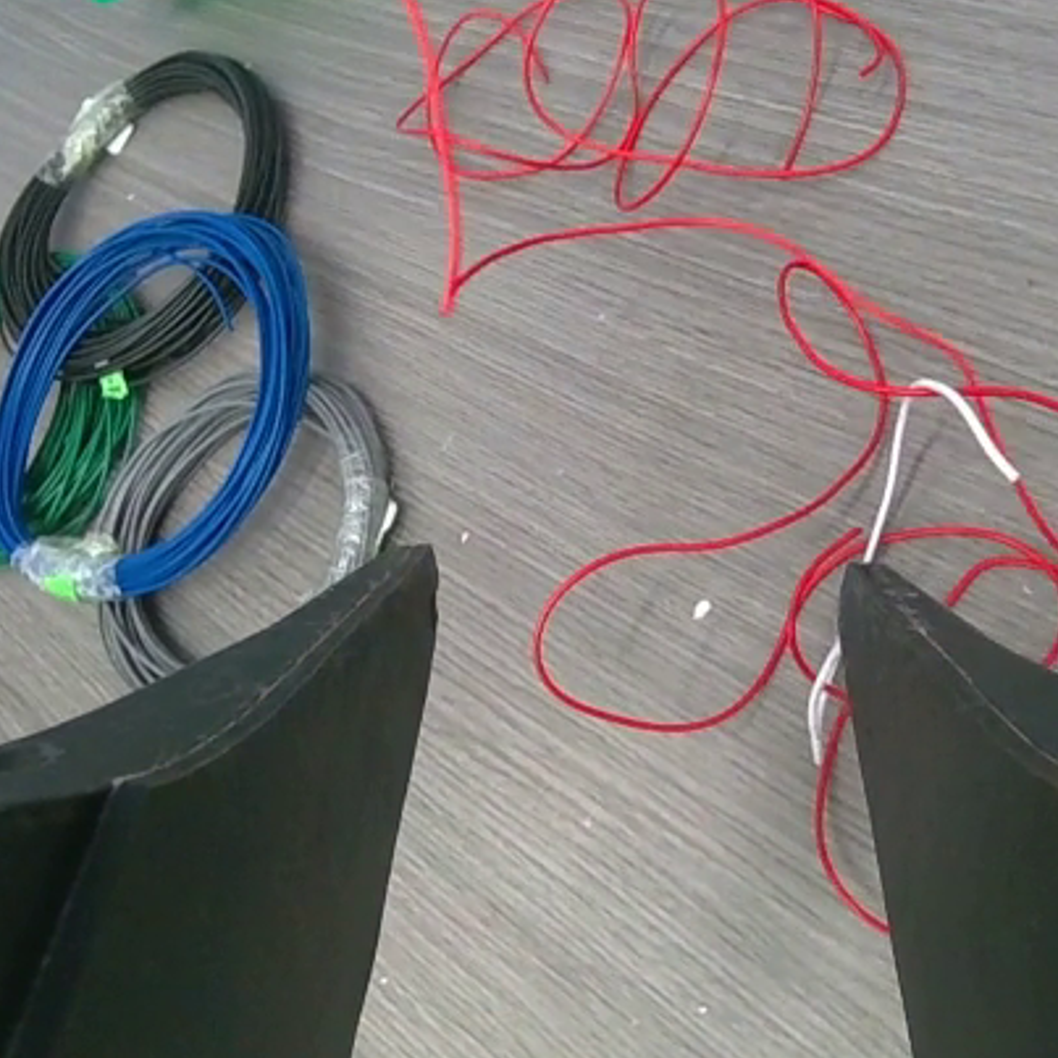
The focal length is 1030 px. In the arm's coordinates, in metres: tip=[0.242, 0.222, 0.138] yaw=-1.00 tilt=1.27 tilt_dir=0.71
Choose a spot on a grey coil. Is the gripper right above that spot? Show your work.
Grey coil: pixel (150, 484)
Spot straight below the gripper: (840, 697)
Error right in the image ≈ -0.234 m
Error up in the image ≈ 0.083 m
Image right, in the arm's axes = (cos(yaw), sin(yaw)) = (cos(-1.00), sin(-1.00)) = (0.540, -0.841)
Image up, in the arm's axes = (-sin(yaw), cos(yaw)) = (0.841, 0.540)
Move = error right × image right + error up × image up = -0.234 × (0.540, -0.841) + 0.083 × (0.841, 0.540) = (-0.057, 0.242) m
Target = tip + move = (0.242, 0.222) + (-0.057, 0.242) = (0.185, 0.464) m
Distance to move = √((-0.057)² + 0.242²) = 0.249 m
Lined up (within 0.02 m)? 0.249 ≥ 0.02, so no
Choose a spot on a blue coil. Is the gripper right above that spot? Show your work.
Blue coil: pixel (242, 248)
Spot straight below the gripper: (840, 697)
Error right in the image ≈ -0.185 m
Error up in the image ≈ 0.154 m
Image right, in the arm's axes = (cos(yaw), sin(yaw)) = (cos(-1.00), sin(-1.00)) = (0.540, -0.841)
Image up, in the arm's axes = (-sin(yaw), cos(yaw)) = (0.841, 0.540)
Move = error right × image right + error up × image up = -0.185 × (0.540, -0.841) + 0.154 × (0.841, 0.540) = (0.030, 0.239) m
Target = tip + move = (0.242, 0.222) + (0.030, 0.239) = (0.272, 0.461) m
Distance to move = √(0.030² + 0.239²) = 0.241 m
Lined up (within 0.02 m)? 0.241 ≥ 0.02, so no
